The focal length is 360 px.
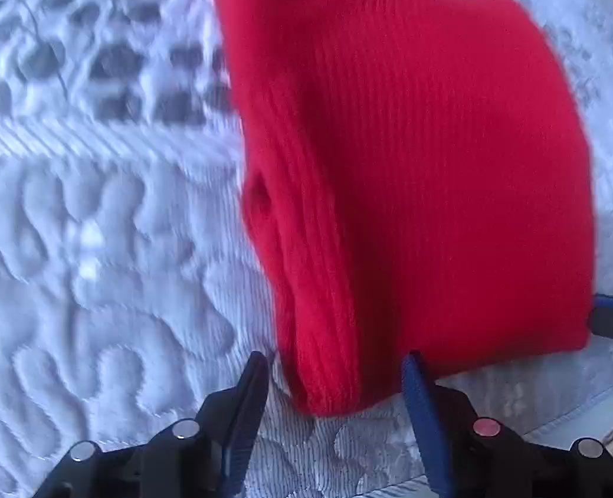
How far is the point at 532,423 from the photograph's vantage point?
7.12 inches

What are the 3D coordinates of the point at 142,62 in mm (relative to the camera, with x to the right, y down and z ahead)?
(-77, -86, 139)

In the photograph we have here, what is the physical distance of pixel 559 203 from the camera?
160 millimetres

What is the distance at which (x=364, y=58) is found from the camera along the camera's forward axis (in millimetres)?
139

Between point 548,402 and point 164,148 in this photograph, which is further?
point 548,402

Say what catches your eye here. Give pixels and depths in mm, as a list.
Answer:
- red knitted cloth (412, 171): 141 mm
- white quilted bed (41, 248): 108 mm

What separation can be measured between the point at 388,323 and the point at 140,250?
0.097 m

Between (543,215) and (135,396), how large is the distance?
0.202 metres

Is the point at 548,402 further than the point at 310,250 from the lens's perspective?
Yes

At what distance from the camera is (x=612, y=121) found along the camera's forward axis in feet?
0.931

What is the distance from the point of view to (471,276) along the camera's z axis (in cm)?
14.4

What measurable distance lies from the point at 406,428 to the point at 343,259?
92 mm

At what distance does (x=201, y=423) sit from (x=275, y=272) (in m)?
0.065

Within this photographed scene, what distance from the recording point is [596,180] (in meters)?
0.245

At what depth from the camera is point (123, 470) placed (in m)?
0.065

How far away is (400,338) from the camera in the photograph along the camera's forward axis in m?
0.136

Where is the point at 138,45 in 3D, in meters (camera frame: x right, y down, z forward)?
(-0.081, -0.097, 0.140)

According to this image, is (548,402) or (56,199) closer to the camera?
(56,199)
